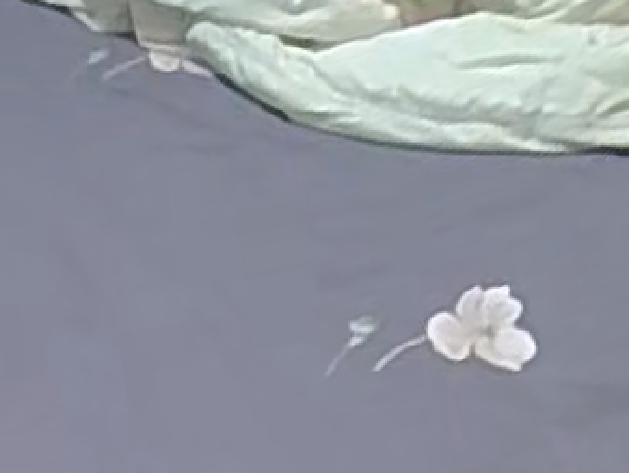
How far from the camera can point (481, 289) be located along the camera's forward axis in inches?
56.64

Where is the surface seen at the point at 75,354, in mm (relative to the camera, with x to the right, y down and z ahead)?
(-243, 120, 1415)

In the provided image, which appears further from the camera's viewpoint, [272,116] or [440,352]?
[272,116]

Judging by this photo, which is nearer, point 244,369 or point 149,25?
point 244,369

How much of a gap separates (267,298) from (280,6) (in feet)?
1.33

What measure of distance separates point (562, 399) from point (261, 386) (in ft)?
0.95

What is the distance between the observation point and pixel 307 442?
4.290 feet

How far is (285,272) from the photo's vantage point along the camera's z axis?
1.51 meters

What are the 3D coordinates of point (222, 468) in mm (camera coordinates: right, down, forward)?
(-85, 212, 1287)

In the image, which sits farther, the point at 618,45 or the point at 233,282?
the point at 618,45

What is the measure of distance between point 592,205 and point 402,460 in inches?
16.38

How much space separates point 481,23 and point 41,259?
0.59 meters

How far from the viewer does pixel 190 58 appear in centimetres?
174.0

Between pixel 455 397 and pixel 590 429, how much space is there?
0.428 ft

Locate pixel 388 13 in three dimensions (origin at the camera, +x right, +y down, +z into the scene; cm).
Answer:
(9.1, -27.4, 170.9)

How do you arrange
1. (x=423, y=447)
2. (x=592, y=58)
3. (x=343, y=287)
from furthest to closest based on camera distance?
(x=592, y=58), (x=343, y=287), (x=423, y=447)

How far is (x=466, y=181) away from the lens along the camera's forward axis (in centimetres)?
156.6

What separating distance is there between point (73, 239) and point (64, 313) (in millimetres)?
119

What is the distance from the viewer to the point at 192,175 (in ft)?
5.26

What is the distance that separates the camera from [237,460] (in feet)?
4.25

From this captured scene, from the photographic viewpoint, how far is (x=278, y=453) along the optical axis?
1298 mm

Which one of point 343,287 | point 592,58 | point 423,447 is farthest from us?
point 592,58

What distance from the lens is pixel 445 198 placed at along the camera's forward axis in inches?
60.84
